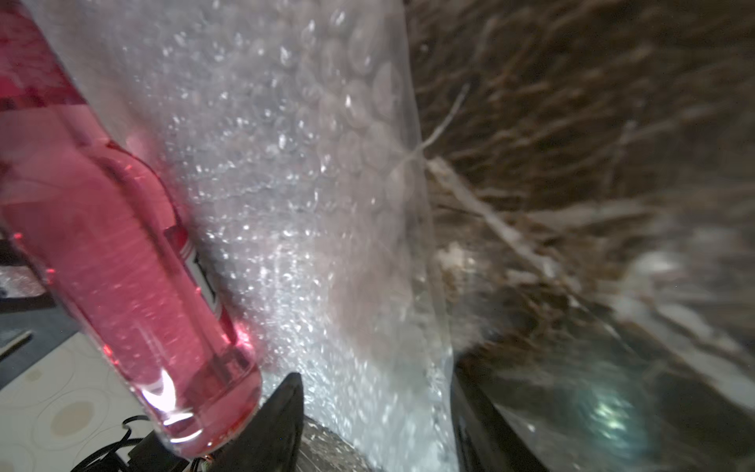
Which way should you move, and how far in each direction, so you point directly at the bottle?
(1) 5.0 inches right; 1.7 inches up
(2) 5.0 inches right; 1.7 inches down
(3) 5.0 inches left; 1.7 inches down
(4) 5.0 inches left; 1.7 inches up

4

How far ahead along the tool axis is the bubble wrap seen at (266, 91) from the TCP?
(1) 0.6 inches
(2) 1.2 inches
(3) 0.3 inches
(4) 0.1 inches

2

How far forward until the jaws are level with the bottle?
(1) 1.7 inches
(2) 7.8 inches
(3) 16.9 inches
(4) 3.6 inches

1

The gripper needs to line up with the bubble wrap seen at (266, 91); what side-to-side move does that take?
(1) 1.4 inches right
(2) 1.4 inches left

2

Which direction, up or down in its own view, must the hand go to point right at the bubble wrap seen at (266, 91)?
(1) up
(2) down

1

